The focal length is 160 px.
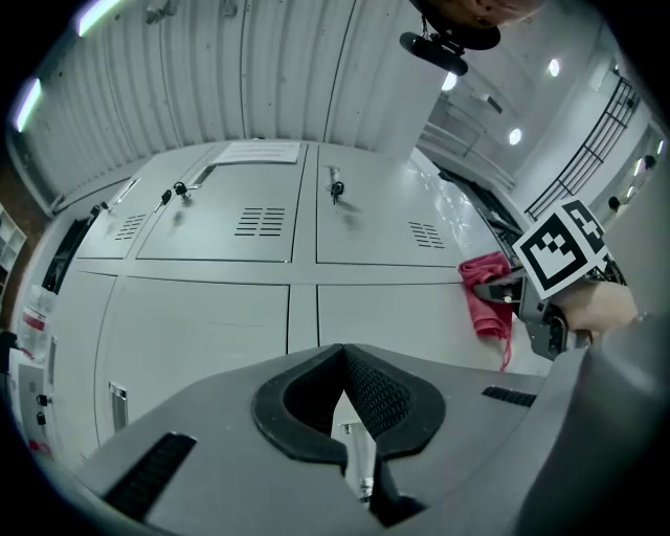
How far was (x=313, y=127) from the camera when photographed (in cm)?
108.7

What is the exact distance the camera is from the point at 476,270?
0.184 m

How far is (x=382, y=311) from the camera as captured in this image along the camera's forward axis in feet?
0.592

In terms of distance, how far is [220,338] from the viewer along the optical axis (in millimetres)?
130

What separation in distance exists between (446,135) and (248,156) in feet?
13.181

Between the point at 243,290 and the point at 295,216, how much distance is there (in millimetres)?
134

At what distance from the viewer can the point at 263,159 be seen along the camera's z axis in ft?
0.997

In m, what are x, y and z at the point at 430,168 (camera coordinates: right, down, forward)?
(1.218, -1.305, 1.718)

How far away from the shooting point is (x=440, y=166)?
9.003ft

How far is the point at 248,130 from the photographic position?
3.281 feet

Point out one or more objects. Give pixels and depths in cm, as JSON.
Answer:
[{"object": "cloth", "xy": [483, 316], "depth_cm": 18.1}]

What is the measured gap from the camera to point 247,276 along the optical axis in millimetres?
170

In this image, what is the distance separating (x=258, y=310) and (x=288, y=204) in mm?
173

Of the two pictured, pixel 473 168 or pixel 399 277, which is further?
pixel 473 168

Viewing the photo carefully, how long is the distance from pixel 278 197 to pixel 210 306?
7.78 inches

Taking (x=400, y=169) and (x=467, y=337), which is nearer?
(x=467, y=337)

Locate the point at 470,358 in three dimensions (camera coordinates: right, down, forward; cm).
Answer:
(18.5, 12.9, 16.5)

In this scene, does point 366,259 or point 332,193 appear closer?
point 366,259
